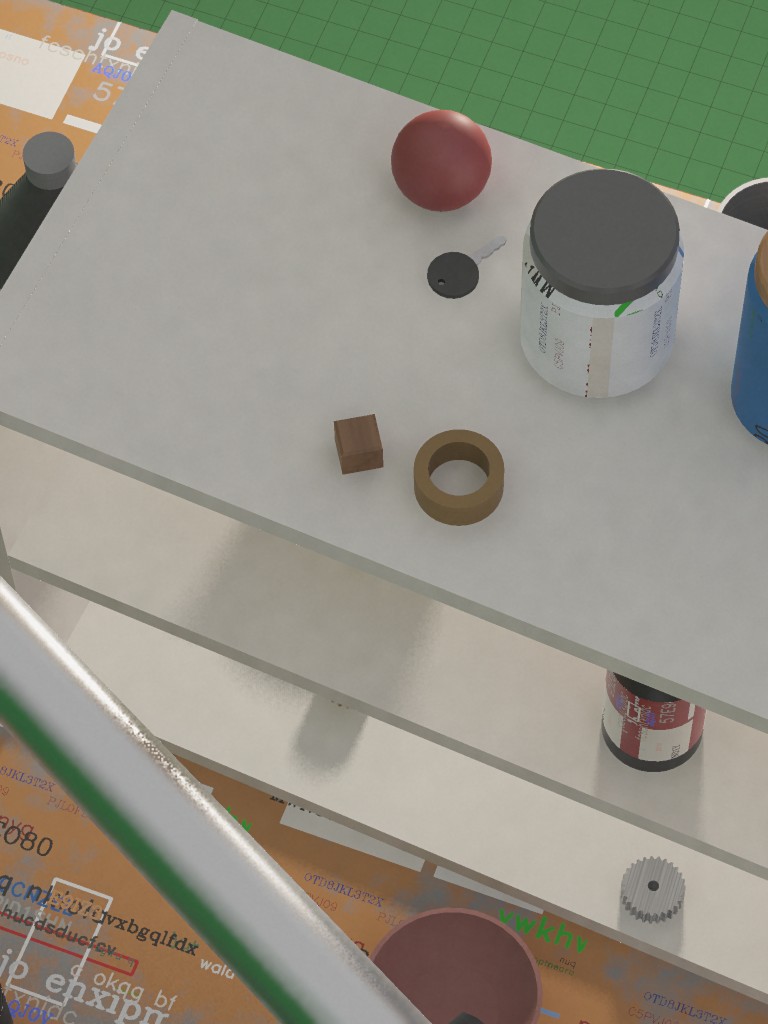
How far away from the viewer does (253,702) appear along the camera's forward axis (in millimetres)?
2043

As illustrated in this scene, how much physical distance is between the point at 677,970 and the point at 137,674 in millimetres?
384

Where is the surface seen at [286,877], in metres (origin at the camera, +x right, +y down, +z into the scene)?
(-0.046, 0.174, 1.555)

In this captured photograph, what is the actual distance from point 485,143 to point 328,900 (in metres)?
0.503

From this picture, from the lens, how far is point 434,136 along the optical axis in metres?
1.748

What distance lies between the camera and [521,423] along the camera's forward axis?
172.5cm

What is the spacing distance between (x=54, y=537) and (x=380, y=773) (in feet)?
0.878

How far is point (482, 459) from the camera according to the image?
170.3 centimetres

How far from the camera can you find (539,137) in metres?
3.169

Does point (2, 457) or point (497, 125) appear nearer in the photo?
point (2, 457)

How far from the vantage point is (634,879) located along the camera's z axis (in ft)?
6.456

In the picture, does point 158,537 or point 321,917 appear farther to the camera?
point 158,537

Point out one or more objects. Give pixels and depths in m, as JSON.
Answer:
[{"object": "jar", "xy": [600, 283], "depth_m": 1.642}, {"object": "cube", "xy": [358, 444], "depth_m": 1.695}]

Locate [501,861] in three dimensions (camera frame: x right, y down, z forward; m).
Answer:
(0.072, 0.213, 1.989)

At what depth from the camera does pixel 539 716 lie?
1.839 m

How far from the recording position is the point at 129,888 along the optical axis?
2.002 metres

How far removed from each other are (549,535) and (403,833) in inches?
14.37

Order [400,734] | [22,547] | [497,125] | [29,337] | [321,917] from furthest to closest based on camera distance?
[497,125] → [400,734] → [22,547] → [29,337] → [321,917]
